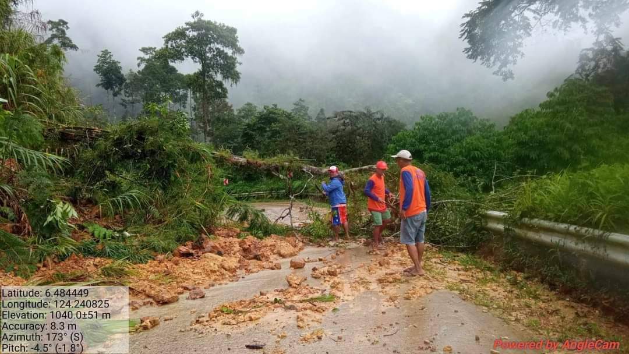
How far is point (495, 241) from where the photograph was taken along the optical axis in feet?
18.2

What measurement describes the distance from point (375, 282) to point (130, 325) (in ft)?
8.59

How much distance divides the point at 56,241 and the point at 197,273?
6.30 ft

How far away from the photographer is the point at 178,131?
8.24 m

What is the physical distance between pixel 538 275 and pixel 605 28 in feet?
43.4

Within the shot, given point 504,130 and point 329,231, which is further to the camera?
point 504,130

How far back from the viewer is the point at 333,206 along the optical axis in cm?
758

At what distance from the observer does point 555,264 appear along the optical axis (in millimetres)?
4348

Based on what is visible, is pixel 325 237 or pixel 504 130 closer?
pixel 325 237

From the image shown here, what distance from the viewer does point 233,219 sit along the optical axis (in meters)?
8.69

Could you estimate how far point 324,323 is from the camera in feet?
11.5

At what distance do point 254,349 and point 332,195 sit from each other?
4.71m

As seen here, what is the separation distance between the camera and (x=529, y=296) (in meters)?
4.01

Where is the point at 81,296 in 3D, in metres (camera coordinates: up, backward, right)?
(-1.19, -3.99, -2.32)

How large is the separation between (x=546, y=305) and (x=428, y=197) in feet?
6.21

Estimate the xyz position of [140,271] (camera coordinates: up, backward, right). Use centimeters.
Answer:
(-121, -510, -222)

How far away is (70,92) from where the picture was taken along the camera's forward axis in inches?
368

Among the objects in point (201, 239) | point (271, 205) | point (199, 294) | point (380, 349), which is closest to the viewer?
point (380, 349)

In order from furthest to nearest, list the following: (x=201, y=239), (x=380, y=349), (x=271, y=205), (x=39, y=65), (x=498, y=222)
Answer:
(x=271, y=205), (x=39, y=65), (x=201, y=239), (x=498, y=222), (x=380, y=349)

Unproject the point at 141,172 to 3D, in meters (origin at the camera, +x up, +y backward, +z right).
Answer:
(0.08, -7.74, -3.34)

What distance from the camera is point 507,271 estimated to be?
16.2 ft

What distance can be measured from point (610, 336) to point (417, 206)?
7.51 ft

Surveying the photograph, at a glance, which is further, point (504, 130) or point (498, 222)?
point (504, 130)
